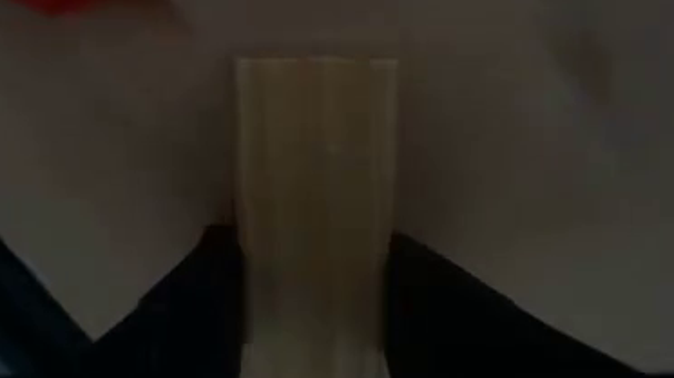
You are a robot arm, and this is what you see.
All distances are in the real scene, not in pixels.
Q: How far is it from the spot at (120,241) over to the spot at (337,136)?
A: 0.04 meters
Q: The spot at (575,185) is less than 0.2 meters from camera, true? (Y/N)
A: Y
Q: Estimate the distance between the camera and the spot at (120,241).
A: 0.10 meters
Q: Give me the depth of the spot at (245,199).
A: 0.09 meters
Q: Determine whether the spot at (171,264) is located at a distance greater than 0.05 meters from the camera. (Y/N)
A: Y
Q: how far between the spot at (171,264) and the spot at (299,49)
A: 0.04 meters
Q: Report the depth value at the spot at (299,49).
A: 0.09 meters
